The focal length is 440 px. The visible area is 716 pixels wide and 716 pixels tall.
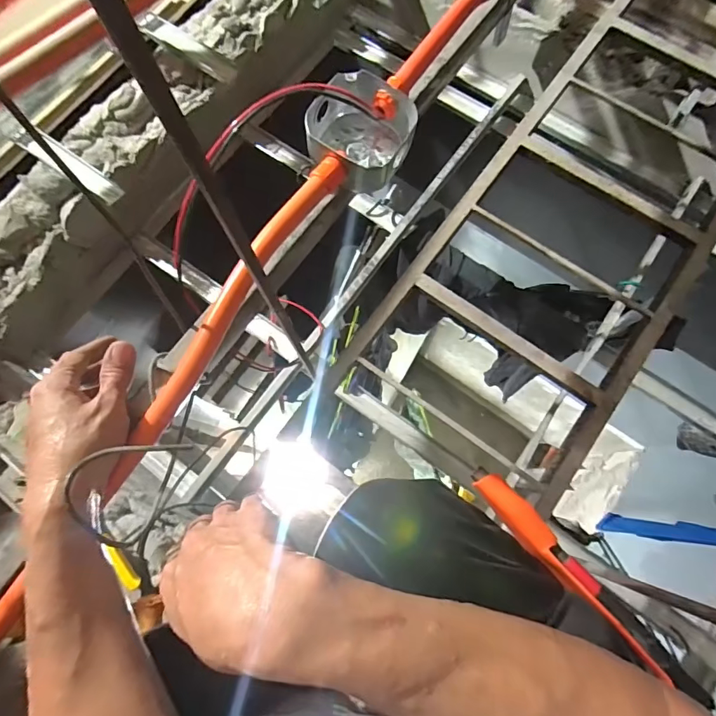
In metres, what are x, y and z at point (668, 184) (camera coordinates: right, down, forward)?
(0.845, -0.473, 1.193)

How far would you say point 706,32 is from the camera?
1100 mm

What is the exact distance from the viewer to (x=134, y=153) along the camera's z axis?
1048 millimetres

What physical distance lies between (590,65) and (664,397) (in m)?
0.844

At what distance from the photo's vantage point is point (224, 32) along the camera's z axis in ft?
3.733

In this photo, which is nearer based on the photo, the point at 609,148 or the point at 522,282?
the point at 609,148

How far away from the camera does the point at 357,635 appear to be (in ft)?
0.711

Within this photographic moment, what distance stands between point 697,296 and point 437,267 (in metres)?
1.475

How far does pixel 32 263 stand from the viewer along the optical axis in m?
1.024

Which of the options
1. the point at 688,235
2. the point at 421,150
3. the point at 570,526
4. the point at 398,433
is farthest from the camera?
the point at 421,150

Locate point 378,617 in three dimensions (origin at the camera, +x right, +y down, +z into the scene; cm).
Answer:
(1.1, 13.2, 22.3)

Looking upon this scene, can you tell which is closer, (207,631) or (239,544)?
(207,631)

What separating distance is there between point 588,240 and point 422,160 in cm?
72.6

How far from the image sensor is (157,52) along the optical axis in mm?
1134

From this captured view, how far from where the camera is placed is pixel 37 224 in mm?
1021

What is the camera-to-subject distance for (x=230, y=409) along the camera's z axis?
77.21 inches

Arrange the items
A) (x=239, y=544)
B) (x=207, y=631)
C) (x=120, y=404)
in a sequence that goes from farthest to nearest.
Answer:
(x=120, y=404), (x=239, y=544), (x=207, y=631)

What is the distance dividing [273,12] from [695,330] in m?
2.066

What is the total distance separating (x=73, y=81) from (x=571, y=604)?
1432 millimetres

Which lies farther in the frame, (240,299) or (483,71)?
(483,71)

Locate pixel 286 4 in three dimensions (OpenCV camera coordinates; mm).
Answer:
(-193, -954, 1182)

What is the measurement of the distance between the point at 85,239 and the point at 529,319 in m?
1.118

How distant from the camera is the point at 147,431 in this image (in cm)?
35.2
